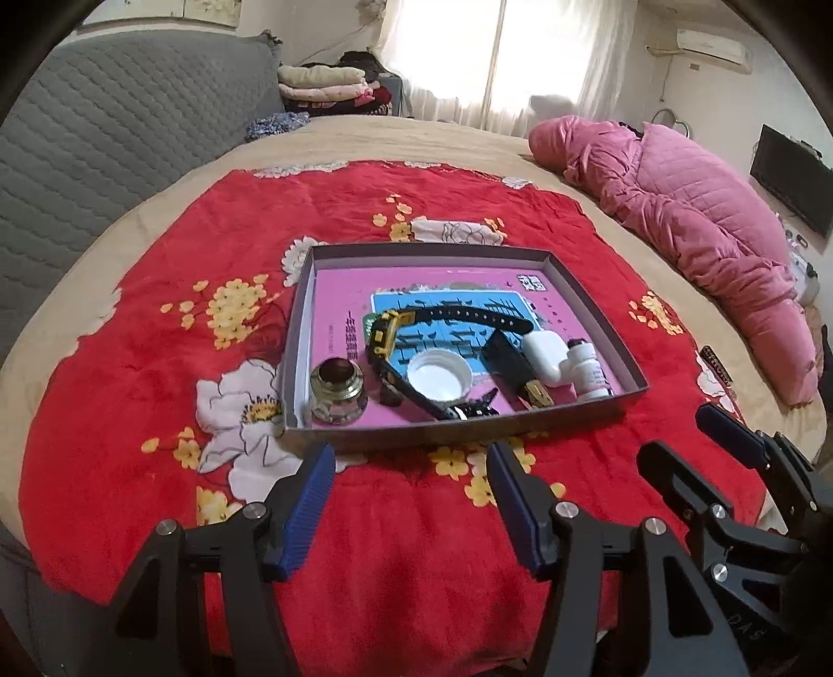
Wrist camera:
[request] Would a person facing the camera need to reach to their left to get the white bottle located at (588, 371)?
a: no
b: yes
[reply] b: yes
[request] Would cropping away the left half of the photo leave the white bottle located at (588, 371) in it?
a: yes
b: no
[reply] a: yes
